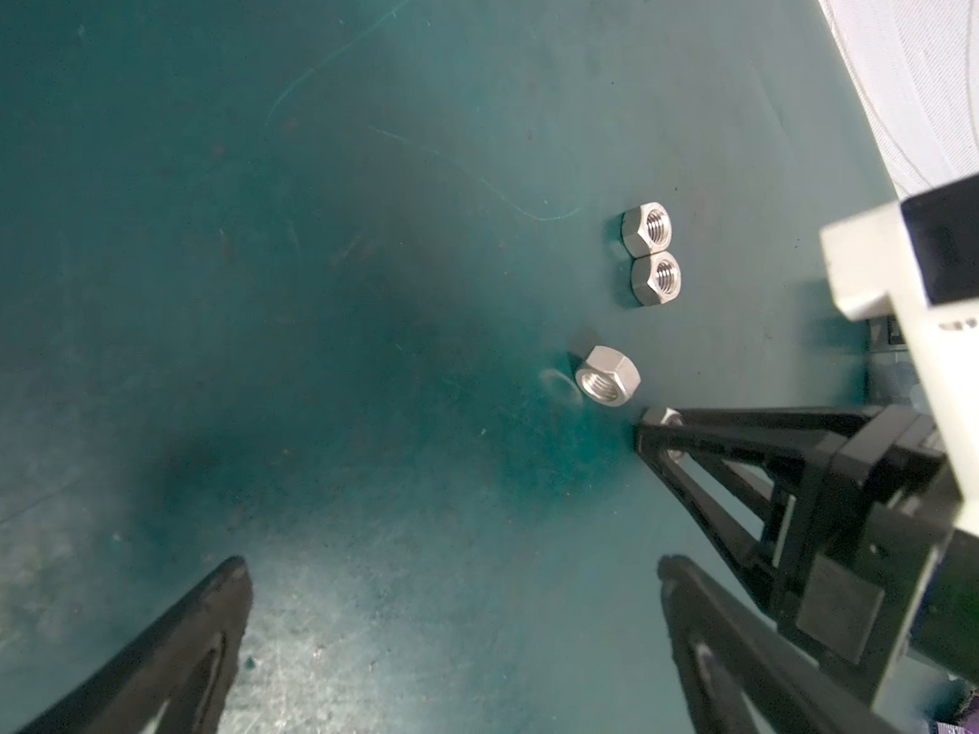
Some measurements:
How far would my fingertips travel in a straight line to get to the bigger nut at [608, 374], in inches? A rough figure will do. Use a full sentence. Measured at the fingertips, my distance to the bigger nut at [608, 374] is 4 inches.
